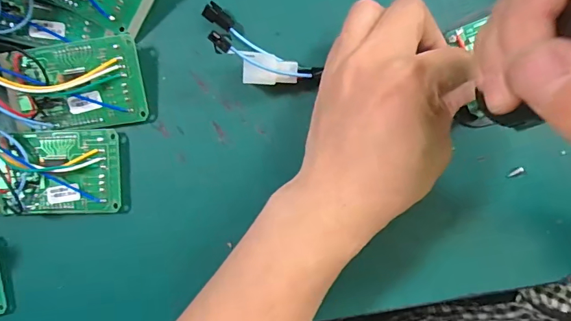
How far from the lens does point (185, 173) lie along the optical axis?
247 mm

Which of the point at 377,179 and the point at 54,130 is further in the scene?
the point at 54,130

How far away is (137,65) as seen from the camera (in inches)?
9.48

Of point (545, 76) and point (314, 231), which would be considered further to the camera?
point (314, 231)

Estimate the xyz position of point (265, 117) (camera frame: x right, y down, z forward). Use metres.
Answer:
(-0.012, -0.025, 0.245)

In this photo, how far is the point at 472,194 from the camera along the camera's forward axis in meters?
0.233

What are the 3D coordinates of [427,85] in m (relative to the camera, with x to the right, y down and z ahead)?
(0.058, -0.031, 0.175)

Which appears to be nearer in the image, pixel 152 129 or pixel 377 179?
pixel 377 179

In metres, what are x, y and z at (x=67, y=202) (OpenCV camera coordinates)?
(-0.129, 0.025, 0.243)

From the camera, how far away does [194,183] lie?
0.816 feet

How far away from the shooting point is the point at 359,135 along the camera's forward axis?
0.603 feet

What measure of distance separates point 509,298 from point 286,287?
0.245 metres

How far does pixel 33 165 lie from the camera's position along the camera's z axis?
0.785 feet

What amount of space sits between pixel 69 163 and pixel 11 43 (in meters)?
0.077

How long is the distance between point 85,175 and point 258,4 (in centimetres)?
14.2

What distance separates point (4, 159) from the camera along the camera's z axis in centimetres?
23.2

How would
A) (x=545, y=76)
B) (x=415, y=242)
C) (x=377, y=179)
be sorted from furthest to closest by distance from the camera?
(x=415, y=242) > (x=377, y=179) > (x=545, y=76)

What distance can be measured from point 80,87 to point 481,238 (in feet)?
0.792

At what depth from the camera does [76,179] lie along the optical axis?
24.3cm

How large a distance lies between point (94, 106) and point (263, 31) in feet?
0.356

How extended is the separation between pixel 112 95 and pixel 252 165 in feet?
0.298

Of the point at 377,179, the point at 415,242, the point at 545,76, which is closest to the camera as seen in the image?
the point at 545,76

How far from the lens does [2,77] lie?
22.2cm
